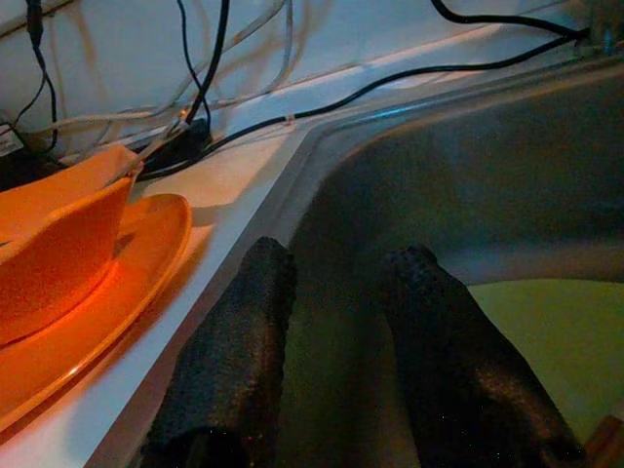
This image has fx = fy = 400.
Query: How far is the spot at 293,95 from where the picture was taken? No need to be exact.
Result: 17 inches
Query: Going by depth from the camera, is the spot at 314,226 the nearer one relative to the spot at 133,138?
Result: yes
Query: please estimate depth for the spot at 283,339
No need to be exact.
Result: 3 inches
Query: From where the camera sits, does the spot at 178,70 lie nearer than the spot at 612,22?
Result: no
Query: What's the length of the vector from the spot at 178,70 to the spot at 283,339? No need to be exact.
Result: 18 inches
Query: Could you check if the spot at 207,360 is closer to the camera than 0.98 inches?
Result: no
